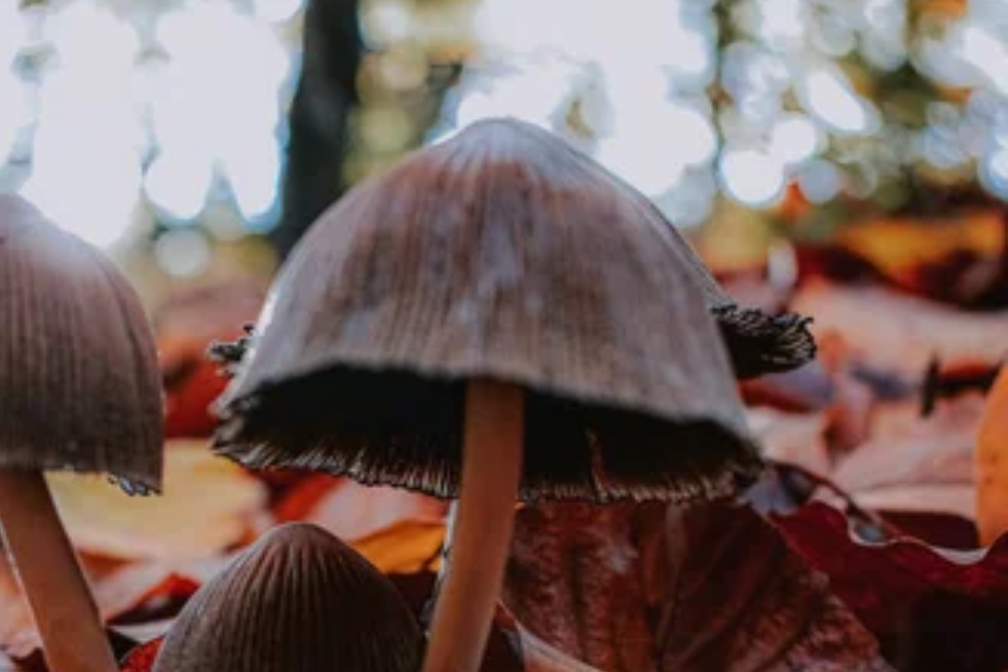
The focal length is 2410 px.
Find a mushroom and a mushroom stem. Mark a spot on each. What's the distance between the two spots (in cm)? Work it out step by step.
Mushroom: at (500, 362), depth ≈ 16.1 cm
Mushroom stem: at (467, 577), depth ≈ 18.5 cm
Offset in the image plane ≈ 1.4 cm
Depth offset = 18.5 - 16.1 = 2.4 cm
Distance = √(offset in the image plane² + depth offset²) = √(1.4² + 2.4²) = 2.8 cm
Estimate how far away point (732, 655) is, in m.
0.223
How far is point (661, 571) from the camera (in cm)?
23.1
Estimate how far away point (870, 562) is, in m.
0.234
